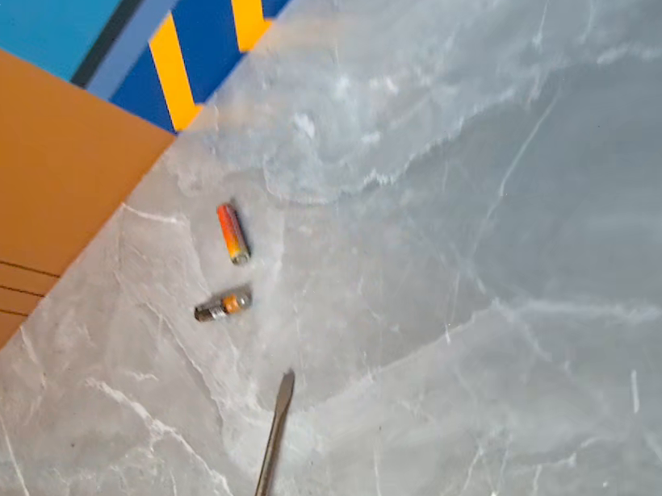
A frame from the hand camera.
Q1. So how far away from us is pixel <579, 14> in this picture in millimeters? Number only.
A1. 202

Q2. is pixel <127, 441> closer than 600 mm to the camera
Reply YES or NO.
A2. YES

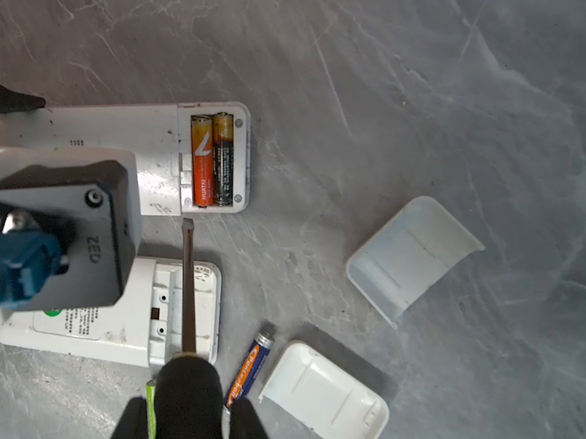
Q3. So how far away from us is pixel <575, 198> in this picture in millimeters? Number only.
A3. 222

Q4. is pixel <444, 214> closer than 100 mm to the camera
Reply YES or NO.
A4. NO

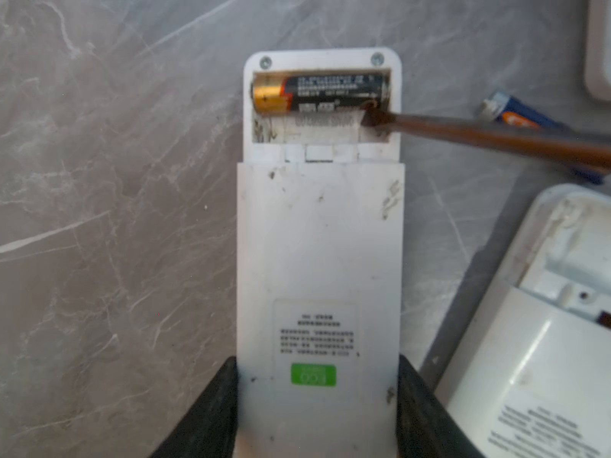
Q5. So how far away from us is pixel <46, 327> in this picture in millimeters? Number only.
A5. 180

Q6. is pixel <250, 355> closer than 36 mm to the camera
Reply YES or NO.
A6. NO

